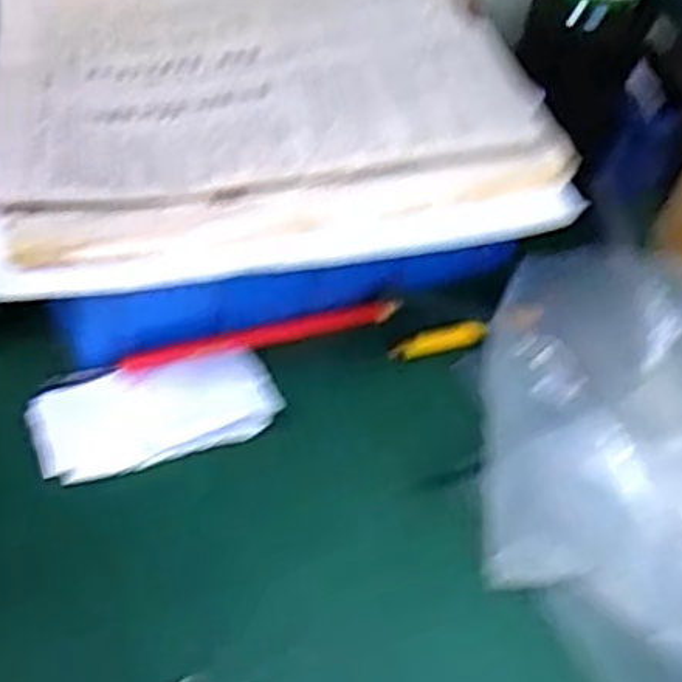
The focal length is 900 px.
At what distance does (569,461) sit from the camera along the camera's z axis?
46.7cm

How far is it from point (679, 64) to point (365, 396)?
269 mm

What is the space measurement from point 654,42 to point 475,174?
0.534ft

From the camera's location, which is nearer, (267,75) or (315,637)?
(315,637)

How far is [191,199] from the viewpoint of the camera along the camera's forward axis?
1.387 ft

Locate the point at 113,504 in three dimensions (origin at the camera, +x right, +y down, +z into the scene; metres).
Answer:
(-0.110, 0.079, 0.436)

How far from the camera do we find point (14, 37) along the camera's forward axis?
0.497 m

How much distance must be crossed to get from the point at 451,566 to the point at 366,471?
62 millimetres

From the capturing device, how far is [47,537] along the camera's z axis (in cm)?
42.2

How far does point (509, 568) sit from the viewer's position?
1.341ft

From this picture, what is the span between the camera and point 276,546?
0.430 metres

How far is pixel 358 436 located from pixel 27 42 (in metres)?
0.288

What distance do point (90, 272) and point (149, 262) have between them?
0.086ft

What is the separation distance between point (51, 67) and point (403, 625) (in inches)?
13.57

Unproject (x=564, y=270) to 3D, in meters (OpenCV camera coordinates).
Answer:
(0.121, -0.039, 0.494)

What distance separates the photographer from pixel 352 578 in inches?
16.63

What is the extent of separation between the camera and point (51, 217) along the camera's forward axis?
0.413m

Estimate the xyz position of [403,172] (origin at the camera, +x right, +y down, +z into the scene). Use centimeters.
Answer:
(3.1, -8.2, 43.9)

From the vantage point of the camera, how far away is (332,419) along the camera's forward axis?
0.476 metres

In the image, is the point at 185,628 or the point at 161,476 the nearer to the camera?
the point at 185,628

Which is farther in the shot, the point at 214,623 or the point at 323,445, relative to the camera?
the point at 323,445
